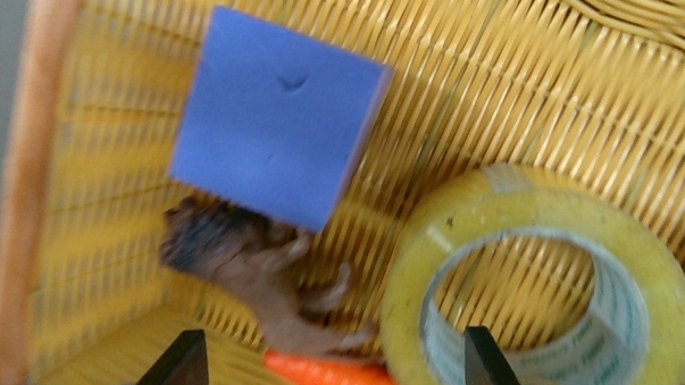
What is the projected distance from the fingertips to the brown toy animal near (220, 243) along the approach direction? Something like 1.3 in.
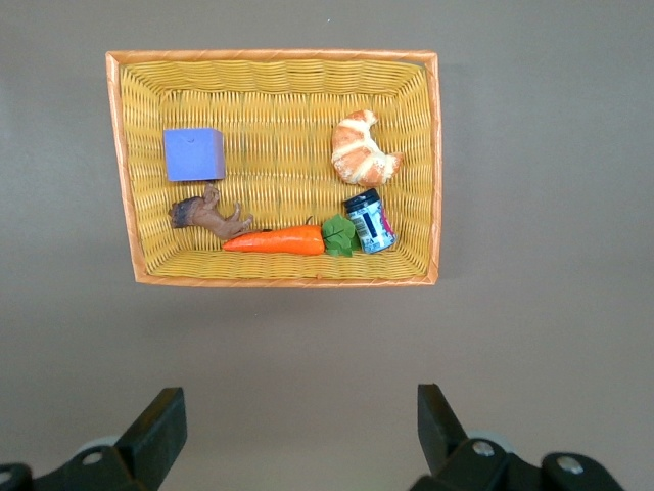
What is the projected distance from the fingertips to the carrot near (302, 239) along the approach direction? Something like 14.6 in.
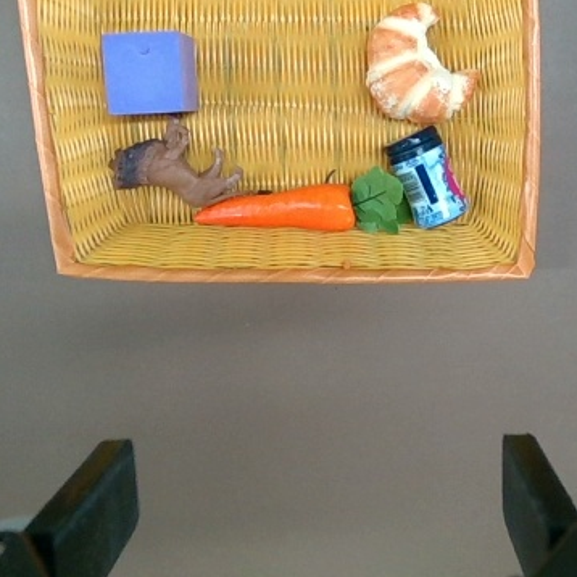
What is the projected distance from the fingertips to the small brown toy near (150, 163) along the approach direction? Something like 14.8 in.
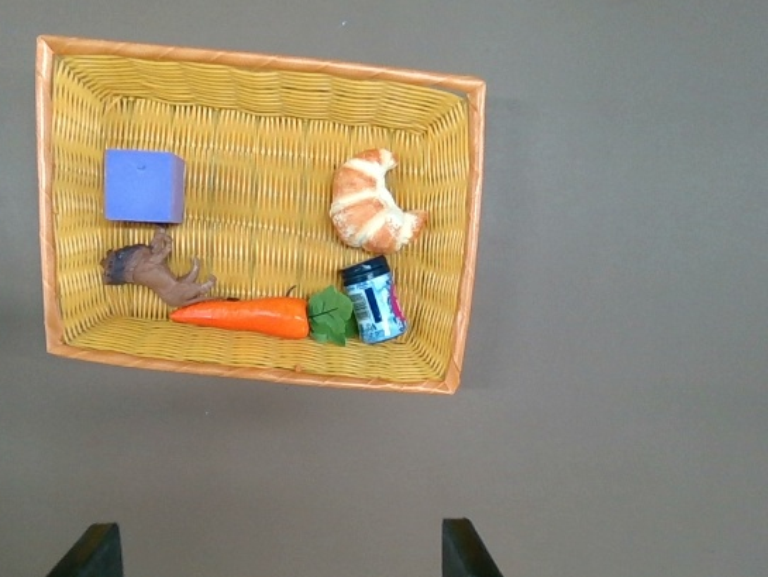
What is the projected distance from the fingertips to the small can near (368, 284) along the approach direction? Something like 14.3 in.
